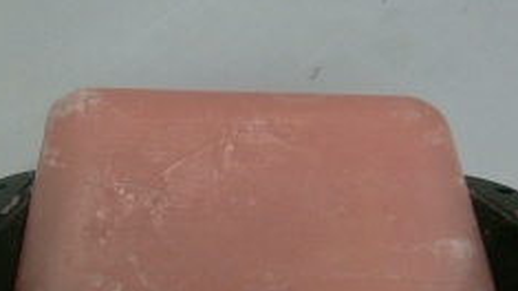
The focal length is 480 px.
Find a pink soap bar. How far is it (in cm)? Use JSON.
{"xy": [254, 259], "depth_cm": 7.1}
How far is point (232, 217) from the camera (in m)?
0.074
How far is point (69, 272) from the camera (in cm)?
7.0
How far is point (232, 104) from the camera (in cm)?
8.4
